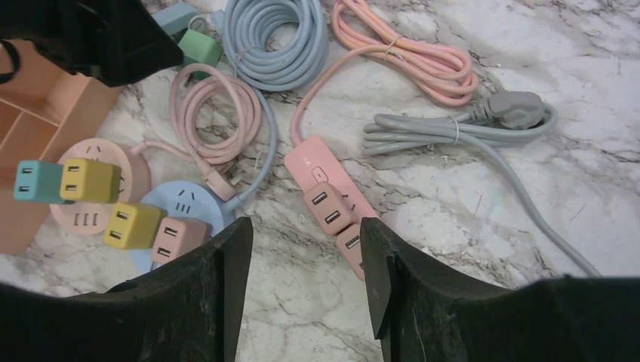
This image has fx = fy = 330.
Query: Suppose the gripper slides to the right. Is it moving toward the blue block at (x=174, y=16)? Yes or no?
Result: No
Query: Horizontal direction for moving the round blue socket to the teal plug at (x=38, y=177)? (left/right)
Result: Left
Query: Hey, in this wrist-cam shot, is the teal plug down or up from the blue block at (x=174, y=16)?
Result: Down
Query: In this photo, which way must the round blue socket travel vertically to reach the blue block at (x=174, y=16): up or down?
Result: Up
